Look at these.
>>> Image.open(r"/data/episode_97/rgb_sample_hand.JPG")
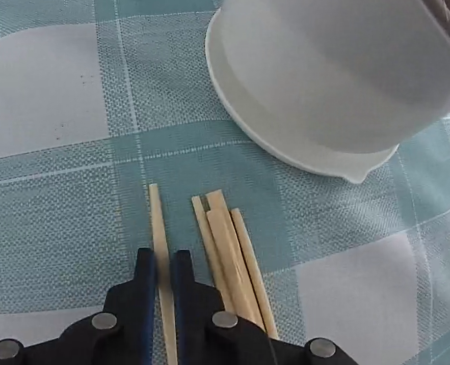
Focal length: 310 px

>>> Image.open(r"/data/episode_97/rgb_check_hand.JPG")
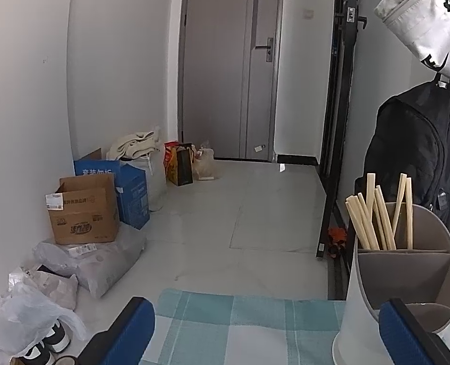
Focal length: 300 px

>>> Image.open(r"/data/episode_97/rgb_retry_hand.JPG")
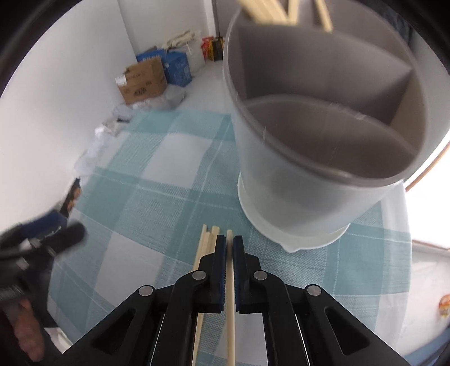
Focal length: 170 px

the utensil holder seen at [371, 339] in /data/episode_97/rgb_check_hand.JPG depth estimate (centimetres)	20.4
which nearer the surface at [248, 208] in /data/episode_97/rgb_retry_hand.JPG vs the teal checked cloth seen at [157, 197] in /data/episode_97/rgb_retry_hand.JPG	surface at [248, 208] in /data/episode_97/rgb_retry_hand.JPG
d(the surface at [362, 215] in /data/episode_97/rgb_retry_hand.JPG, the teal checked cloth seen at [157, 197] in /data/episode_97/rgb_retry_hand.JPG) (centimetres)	23.3
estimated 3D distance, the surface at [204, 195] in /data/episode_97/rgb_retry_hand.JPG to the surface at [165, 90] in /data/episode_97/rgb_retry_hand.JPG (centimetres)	105.5
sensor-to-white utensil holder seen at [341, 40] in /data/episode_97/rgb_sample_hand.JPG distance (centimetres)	7.0
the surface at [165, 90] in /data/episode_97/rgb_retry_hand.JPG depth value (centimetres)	90.0
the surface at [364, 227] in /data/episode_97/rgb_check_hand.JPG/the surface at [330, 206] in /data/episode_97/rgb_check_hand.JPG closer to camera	surface at [364, 227] in /data/episode_97/rgb_check_hand.JPG
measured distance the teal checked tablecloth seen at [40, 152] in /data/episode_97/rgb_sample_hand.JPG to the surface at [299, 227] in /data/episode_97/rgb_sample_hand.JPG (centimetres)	12.3
